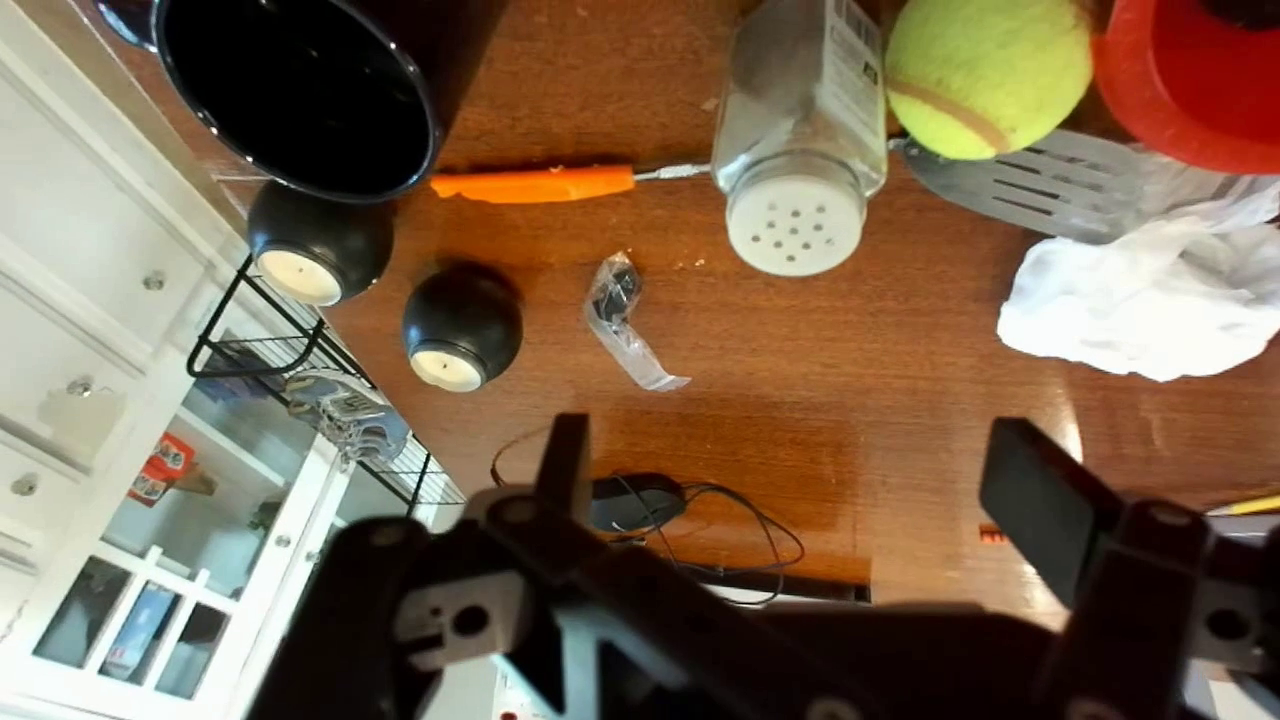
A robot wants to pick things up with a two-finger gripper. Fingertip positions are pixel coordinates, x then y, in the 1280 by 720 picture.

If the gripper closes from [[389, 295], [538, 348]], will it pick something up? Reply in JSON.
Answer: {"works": true}

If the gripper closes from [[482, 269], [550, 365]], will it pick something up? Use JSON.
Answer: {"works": false, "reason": "slips"}

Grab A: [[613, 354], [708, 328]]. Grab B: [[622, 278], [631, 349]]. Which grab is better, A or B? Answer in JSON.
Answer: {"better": "A", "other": "slips"}

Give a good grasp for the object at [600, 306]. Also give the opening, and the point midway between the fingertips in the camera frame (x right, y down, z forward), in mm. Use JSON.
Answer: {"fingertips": [[577, 327], [683, 305]], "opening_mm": 70, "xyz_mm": [-10, -26, 413]}

